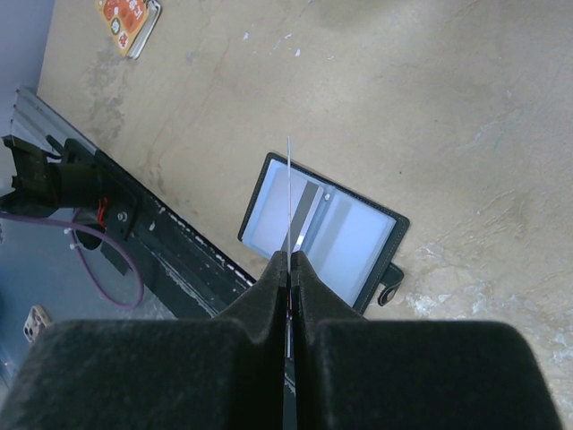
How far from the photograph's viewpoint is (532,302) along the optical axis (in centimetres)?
26.0

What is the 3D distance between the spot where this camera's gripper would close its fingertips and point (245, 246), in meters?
0.252

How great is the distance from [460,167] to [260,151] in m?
0.198

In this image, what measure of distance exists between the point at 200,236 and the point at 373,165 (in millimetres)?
228

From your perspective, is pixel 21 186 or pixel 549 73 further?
pixel 21 186

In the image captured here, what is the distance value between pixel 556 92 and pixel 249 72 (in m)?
0.277

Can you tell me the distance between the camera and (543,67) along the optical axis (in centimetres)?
24.7

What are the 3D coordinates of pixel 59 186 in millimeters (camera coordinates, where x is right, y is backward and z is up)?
(-303, -452, 43)

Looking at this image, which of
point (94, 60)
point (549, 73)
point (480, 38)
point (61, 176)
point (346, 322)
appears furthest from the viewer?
point (94, 60)

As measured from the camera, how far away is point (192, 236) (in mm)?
435

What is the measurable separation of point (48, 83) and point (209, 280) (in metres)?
0.473

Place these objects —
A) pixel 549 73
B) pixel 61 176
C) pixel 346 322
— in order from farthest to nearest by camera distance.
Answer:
pixel 61 176 > pixel 549 73 > pixel 346 322

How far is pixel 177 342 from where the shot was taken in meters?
0.033

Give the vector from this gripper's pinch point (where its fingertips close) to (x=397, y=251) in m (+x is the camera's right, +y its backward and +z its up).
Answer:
(0.094, -0.159, -0.012)

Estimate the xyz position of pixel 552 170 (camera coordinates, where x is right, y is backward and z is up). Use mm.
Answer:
(186, -248, 35)

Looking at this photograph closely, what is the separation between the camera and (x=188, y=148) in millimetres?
432

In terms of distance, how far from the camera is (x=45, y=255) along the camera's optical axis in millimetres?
618

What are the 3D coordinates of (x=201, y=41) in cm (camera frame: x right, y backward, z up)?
(-10.6, -41.0, 20.9)

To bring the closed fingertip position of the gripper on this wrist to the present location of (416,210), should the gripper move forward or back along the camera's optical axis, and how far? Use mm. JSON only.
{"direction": "forward", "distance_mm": 149}

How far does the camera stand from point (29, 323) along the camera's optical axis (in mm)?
639

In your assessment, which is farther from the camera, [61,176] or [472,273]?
[61,176]

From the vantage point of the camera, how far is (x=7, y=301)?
0.702 metres

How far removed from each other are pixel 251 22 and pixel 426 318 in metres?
0.343

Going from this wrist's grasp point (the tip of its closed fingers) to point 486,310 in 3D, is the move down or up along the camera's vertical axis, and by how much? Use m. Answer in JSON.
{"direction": "down", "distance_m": 0.056}

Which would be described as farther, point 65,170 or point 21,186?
point 65,170

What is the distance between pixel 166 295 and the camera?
0.457 meters

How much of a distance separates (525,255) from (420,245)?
0.249 ft
